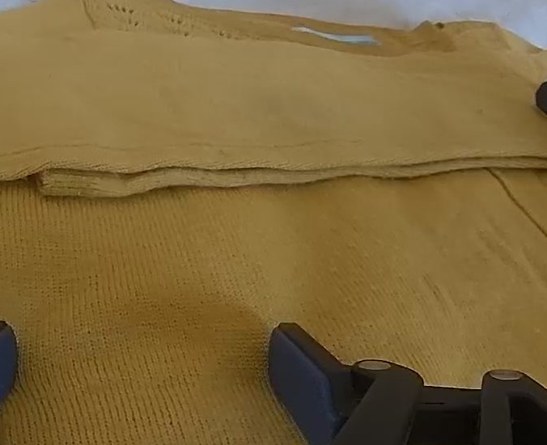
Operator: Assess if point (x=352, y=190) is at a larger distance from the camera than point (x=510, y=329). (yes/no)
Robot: Yes.
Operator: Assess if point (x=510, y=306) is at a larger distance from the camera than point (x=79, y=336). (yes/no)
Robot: Yes.
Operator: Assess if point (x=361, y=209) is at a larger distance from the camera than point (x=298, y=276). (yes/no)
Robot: Yes.
